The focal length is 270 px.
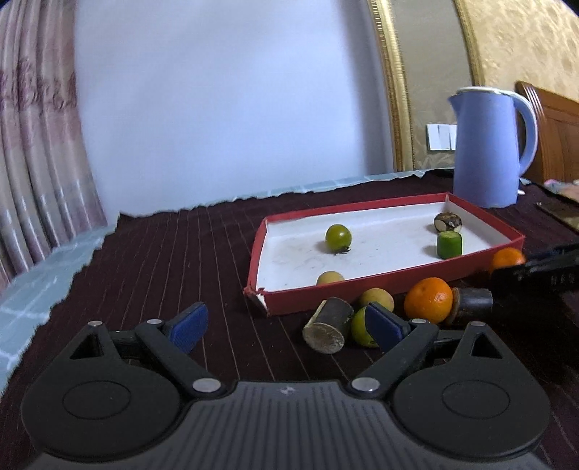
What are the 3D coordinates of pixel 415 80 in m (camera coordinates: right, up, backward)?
(0.419, 0.519, -0.694)

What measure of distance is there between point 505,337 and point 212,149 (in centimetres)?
97.8

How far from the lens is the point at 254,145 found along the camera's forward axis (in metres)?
0.92

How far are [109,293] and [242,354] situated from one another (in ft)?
0.80

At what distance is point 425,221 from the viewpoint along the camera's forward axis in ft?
1.26

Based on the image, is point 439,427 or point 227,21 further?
point 227,21

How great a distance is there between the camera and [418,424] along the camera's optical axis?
42mm

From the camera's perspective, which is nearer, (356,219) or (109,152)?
(356,219)

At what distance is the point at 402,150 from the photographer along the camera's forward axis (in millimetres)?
784

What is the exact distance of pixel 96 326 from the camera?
7.9 centimetres

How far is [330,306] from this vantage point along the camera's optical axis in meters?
0.21

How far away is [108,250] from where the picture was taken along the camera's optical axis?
48.4 cm

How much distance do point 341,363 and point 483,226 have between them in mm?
291

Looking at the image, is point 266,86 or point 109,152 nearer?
point 266,86

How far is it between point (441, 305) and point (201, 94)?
96.9 cm

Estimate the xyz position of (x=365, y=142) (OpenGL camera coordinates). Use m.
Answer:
(0.279, 0.348, -0.893)

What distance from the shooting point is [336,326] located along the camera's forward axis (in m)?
0.19

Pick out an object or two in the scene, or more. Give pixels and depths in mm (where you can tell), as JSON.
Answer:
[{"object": "red box", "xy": [310, 296], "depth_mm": 233}, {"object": "yellow fruit", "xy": [376, 298]}, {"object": "blue kettle", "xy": [489, 144], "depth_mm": 367}, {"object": "green round fruit", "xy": [337, 236], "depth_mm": 332}]
